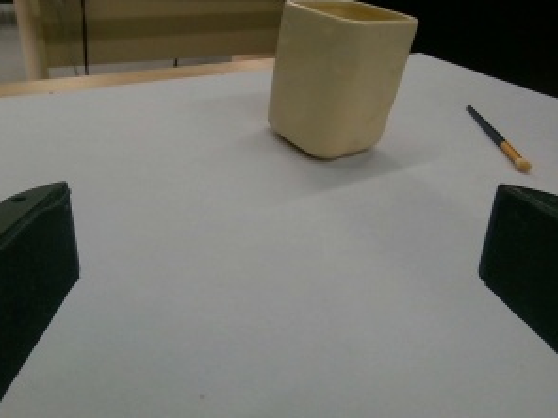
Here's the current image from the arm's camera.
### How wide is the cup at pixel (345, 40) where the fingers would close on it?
Roughly 98 millimeters.

